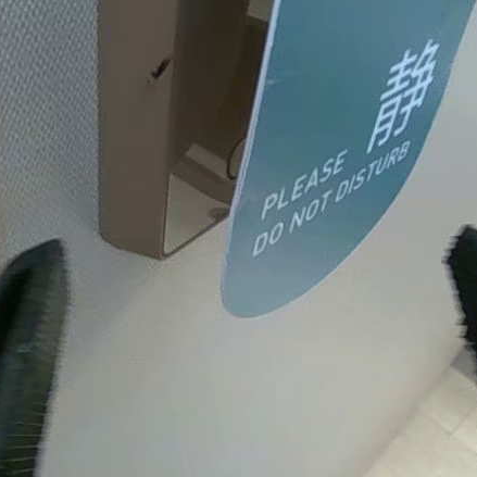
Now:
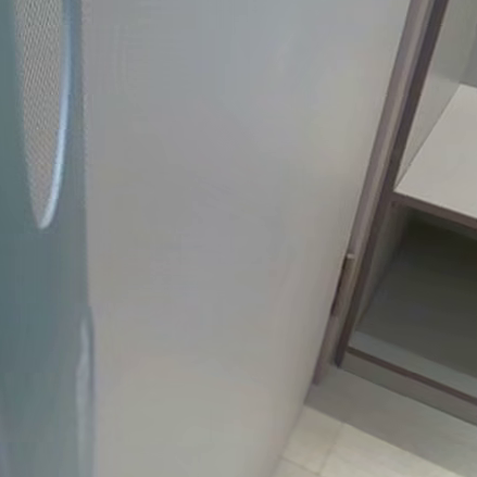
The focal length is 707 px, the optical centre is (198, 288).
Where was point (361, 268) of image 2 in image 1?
out of view
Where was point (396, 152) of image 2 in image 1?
out of view
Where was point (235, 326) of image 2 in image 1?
[423, 238]
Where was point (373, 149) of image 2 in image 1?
out of view
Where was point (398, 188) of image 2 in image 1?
out of view
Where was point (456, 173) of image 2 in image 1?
out of view
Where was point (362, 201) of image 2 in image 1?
out of view
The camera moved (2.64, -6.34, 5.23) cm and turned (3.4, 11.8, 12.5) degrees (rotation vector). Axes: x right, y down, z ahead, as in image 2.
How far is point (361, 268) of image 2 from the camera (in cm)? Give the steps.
Same point in image 1: out of view, so can't triangulate
Estimated depth ≈ 116.2 cm
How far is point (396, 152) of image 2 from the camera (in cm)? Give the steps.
Same point in image 1: out of view, so can't triangulate
Estimated depth ≈ 102.4 cm
